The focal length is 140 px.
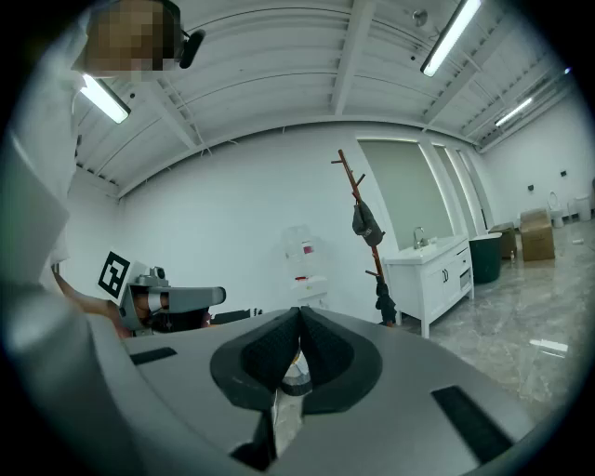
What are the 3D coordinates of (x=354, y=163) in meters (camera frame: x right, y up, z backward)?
(0.722, 0.965, -1.624)

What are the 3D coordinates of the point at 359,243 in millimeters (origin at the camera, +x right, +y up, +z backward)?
(655, -60, -1449)

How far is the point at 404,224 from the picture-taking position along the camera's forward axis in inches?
61.40

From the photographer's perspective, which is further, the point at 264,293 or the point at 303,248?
the point at 264,293

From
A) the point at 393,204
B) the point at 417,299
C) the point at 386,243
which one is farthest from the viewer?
the point at 393,204

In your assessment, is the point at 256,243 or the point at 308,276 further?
the point at 256,243

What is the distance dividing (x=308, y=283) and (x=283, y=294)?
0.413 meters

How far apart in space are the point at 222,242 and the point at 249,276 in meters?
0.485

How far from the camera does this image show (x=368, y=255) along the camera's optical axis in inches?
56.33

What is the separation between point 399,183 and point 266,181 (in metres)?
1.811

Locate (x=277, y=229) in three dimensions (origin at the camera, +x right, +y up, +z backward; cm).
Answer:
(-22.5, 8.8, -146.2)

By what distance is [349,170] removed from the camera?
0.899m

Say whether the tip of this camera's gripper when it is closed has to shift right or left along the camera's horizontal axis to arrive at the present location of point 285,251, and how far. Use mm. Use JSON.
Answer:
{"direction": "left", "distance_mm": 105}

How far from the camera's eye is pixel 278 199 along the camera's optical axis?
151.7 centimetres

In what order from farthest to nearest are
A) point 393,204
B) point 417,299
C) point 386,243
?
point 393,204
point 386,243
point 417,299

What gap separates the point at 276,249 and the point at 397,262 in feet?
4.036

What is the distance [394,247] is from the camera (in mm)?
1455

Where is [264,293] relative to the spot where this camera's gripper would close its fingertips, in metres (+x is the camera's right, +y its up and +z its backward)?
(-0.344, -0.518, -1.250)

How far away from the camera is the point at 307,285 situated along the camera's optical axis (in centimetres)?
108.4

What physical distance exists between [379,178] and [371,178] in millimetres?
183

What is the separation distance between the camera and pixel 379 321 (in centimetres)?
133.3

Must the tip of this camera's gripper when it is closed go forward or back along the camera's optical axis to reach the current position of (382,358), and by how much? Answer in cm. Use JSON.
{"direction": "back", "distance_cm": 6.4}

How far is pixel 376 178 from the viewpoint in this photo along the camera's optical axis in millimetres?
1643

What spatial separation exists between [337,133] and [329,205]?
1.193 m

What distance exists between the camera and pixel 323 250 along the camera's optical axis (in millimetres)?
1429

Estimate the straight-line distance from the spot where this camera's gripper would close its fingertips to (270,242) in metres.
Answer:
1.365
